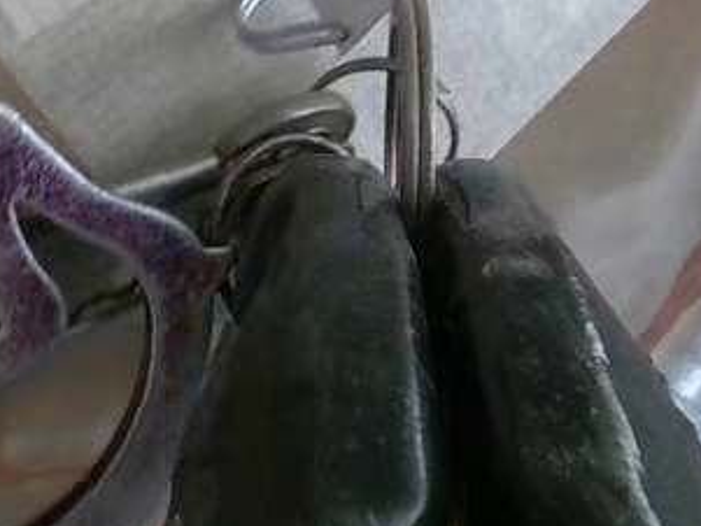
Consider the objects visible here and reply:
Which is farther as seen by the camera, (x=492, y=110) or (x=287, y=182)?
(x=492, y=110)

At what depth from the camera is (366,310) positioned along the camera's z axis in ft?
0.229

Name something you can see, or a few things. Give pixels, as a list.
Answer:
- key ring [408,87]

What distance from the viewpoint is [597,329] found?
0.069 meters

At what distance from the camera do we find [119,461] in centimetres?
11.3

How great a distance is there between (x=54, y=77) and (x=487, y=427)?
0.062m

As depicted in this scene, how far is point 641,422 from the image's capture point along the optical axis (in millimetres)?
63

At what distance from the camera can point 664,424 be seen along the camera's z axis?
0.065m

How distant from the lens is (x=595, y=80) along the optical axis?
150 mm

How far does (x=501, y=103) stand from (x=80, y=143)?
6.6cm

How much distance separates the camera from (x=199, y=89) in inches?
4.25

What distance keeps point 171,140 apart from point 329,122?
0.80 inches

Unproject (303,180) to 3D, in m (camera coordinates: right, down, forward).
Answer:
(-0.005, -0.009, 0.103)

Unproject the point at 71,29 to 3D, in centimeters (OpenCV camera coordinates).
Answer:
(-3.0, -2.5, 9.6)

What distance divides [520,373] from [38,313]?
60 millimetres

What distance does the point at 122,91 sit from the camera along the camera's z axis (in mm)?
103
